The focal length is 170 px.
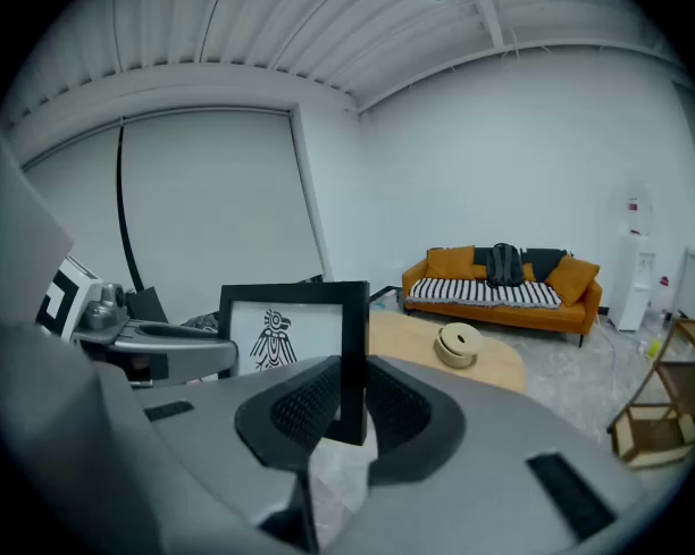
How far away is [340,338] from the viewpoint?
4.47 inches

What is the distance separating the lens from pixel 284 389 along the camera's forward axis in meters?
0.063

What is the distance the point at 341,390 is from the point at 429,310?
5.396 feet

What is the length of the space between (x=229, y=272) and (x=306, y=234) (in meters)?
0.862

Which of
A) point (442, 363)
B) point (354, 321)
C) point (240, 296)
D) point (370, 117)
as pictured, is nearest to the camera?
point (354, 321)

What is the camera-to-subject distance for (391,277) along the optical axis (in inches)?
98.22

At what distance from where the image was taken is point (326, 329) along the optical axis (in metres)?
0.118

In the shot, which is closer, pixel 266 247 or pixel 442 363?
pixel 442 363

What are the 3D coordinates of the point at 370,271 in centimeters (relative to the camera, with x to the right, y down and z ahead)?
(31.6, -7.7, 229.5)

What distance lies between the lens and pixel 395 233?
225.2 centimetres

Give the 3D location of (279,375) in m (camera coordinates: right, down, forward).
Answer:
(-0.033, 0.047, 0.074)

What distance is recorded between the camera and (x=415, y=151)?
1.683 metres

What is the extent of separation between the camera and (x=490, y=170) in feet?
3.945

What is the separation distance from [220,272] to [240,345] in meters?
1.574

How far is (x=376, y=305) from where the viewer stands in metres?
2.246

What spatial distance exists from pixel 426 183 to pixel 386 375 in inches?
86.82

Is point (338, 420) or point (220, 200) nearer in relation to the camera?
point (338, 420)

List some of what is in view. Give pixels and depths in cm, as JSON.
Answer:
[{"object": "orange sofa", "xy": [502, 313], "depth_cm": 101.7}]
